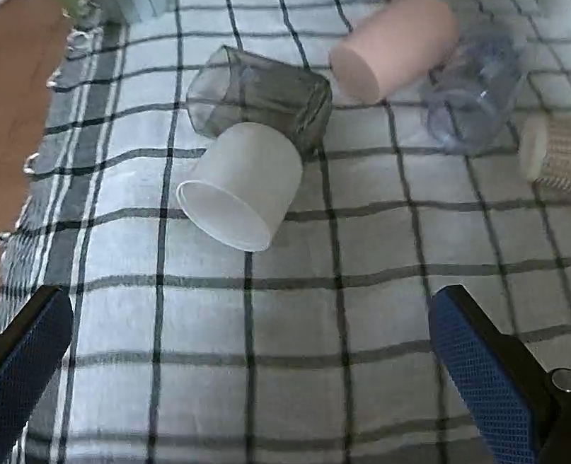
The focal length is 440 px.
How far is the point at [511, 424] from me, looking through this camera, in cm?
7.2 cm
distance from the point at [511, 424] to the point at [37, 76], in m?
0.491 m
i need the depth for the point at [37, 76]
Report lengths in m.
0.394 m
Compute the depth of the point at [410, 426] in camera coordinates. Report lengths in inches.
9.5 in
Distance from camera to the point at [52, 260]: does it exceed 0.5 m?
no
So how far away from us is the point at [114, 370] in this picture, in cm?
25.6 cm
